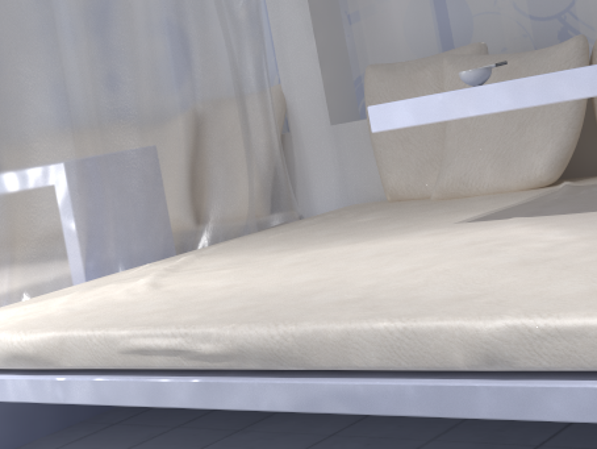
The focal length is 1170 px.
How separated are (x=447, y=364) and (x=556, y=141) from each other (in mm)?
1868

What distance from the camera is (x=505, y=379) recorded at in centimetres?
185

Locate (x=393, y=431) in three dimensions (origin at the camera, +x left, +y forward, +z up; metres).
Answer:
(-0.22, 2.78, -0.48)

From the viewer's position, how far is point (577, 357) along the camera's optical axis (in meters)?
1.76

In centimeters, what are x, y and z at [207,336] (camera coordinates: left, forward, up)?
(17, 222, -21)

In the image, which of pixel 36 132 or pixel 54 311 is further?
pixel 36 132

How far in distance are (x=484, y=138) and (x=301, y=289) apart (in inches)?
59.7

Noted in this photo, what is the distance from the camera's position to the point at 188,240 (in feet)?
12.9

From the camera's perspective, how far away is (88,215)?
3517 mm

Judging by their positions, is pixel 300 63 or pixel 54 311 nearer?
pixel 54 311

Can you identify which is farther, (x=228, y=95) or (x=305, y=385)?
(x=228, y=95)

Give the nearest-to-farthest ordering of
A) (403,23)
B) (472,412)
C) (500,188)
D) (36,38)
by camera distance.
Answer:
1. (472,412)
2. (36,38)
3. (500,188)
4. (403,23)

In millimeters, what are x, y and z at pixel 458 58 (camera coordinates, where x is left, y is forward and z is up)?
(-534, 3937, 557)

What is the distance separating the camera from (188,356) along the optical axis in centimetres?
225

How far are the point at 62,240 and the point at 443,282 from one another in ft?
5.20

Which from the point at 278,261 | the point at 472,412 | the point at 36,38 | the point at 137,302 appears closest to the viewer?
the point at 472,412

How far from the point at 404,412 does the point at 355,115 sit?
8.94 feet

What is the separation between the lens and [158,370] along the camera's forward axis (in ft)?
7.84

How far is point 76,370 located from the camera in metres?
2.54

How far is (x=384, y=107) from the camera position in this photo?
2.82 m

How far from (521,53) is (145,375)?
2016 millimetres

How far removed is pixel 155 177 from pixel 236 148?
401 mm

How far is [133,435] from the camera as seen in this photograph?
10.3ft
